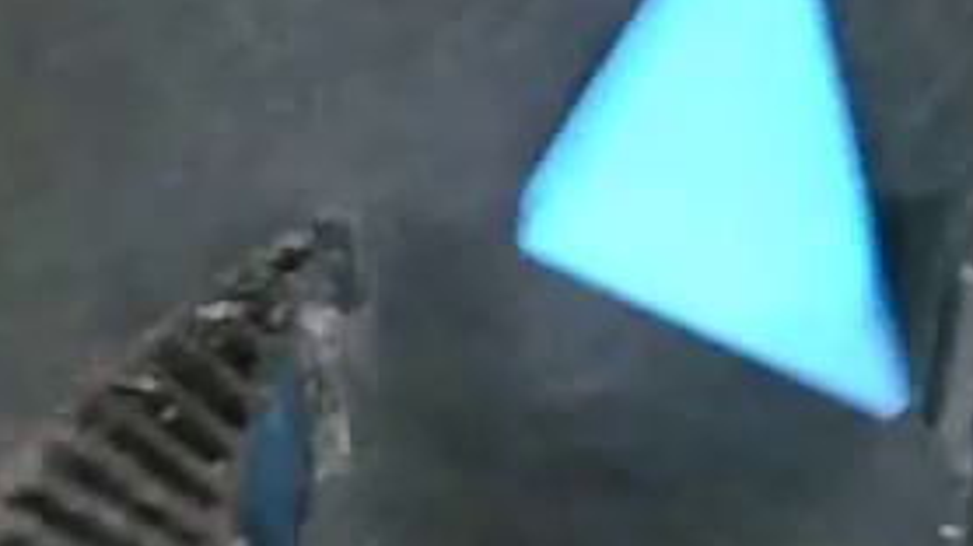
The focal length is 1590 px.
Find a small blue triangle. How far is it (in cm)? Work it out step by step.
Position in the image: (701, 183)
Opposite edges: (526, 193), (850, 119)
Apparent span = sqrt((850 - 526)**2 + (193 - 119)**2) = 332 px
Real span ~ 2.6 cm
Distance from the camera = focal length * real span / apparent span = 1590 * 2.6 / 332 = 12.5 cm
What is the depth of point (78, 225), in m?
0.132
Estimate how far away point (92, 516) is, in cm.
9.5
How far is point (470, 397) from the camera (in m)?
0.142
